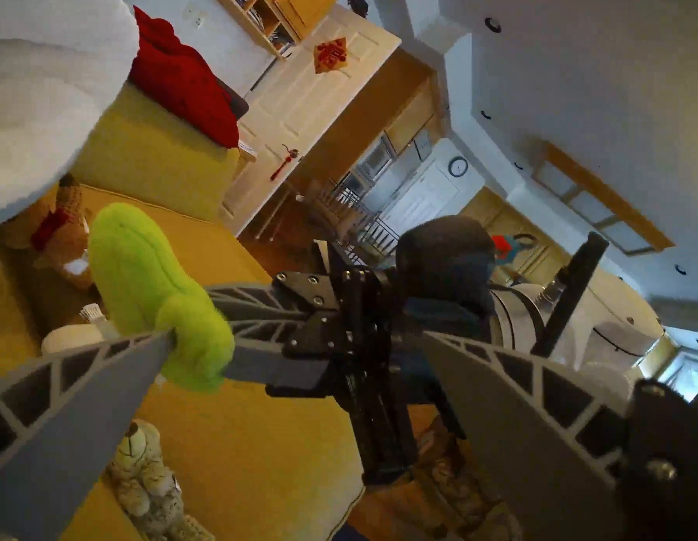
Question: How far do you reckon the surface at column 290, row 147 is from the surface at column 432, row 536? In centimetres, please.
Answer: 255 cm.

Question: The surface at column 353, row 129 is how far from the surface at column 134, row 295? In centimetres, please.
Answer: 393 cm.

Question: Order the surface at column 488, row 17 and the surface at column 134, row 295 by distance to the camera: which is closest?
Answer: The surface at column 134, row 295.

Question: Say which is more distant from the camera: the surface at column 290, row 147 or the surface at column 363, row 520.
Answer: The surface at column 290, row 147.

Question: Who is nearer to the camera, the surface at column 432, row 536 or the surface at column 634, row 218?
Answer: The surface at column 432, row 536.

Question: What's the 3D distance the surface at column 488, row 17 to the surface at column 634, row 218? In centimetres, please.
Answer: 236 cm.

